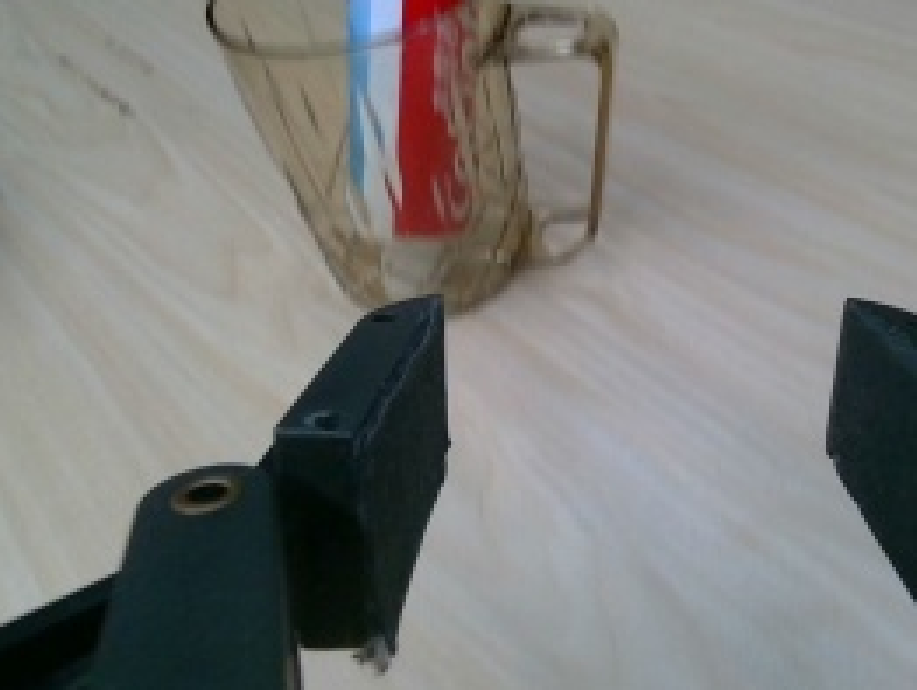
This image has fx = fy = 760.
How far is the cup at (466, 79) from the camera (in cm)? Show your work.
Physical span ≈ 9.6 cm
Edge pixels: (286, 170), (602, 12)
Apparent span = √((602 − 286)² + (170 − 12)²) = 353 px
Distance = focal length × physical span / apparent span = 760 × 9.6 / 353 = 20.7 cm
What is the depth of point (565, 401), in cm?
22.7
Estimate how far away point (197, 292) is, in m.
0.272
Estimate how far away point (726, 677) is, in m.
0.173
